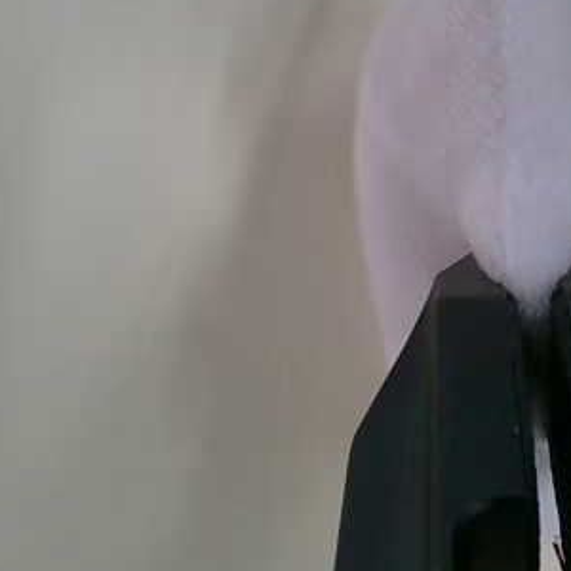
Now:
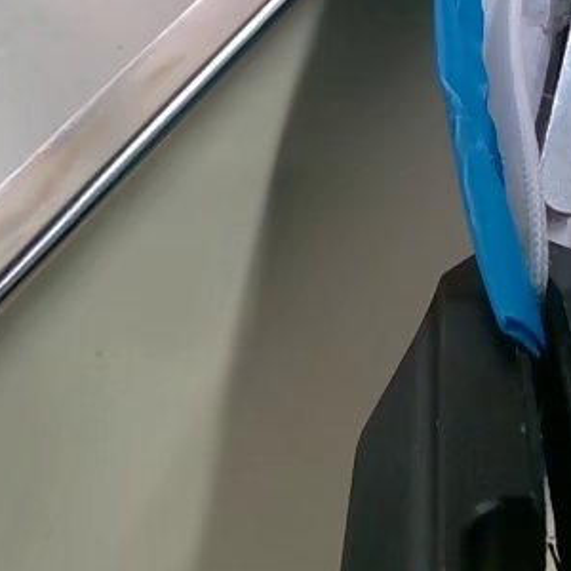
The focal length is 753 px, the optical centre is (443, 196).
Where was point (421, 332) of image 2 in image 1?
on the gripper
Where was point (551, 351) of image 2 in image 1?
on the gripper
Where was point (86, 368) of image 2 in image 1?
out of view
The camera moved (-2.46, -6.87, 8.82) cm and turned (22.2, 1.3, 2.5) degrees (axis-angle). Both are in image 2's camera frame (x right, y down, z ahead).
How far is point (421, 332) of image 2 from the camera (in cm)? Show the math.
Same point in image 1: it moves with the camera, so can't triangulate
Depth: about 7.4 cm
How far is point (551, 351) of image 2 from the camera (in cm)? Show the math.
Same point in image 1: it moves with the camera, so can't triangulate
Depth: about 7.3 cm
